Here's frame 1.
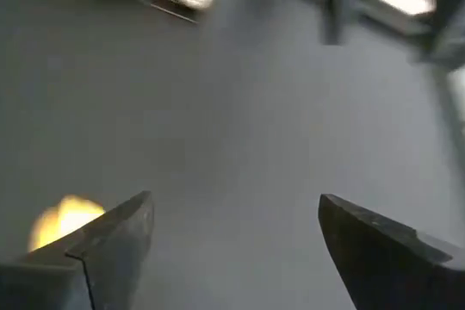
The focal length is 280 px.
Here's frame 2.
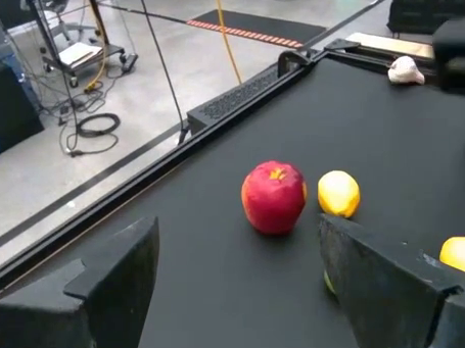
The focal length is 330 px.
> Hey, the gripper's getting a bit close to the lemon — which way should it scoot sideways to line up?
right
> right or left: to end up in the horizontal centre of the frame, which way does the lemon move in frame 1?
right
